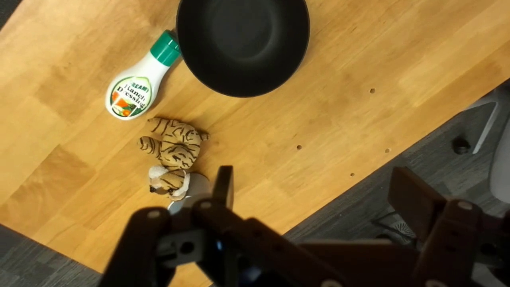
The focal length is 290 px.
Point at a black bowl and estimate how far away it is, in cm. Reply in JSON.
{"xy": [243, 36], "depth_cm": 43.1}
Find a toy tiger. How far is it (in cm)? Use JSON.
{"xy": [176, 150], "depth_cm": 41.4}
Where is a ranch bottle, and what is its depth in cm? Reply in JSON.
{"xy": [132, 93], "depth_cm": 42.1}
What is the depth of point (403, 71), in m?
0.487
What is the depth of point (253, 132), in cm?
51.8
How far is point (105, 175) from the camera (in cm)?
53.4
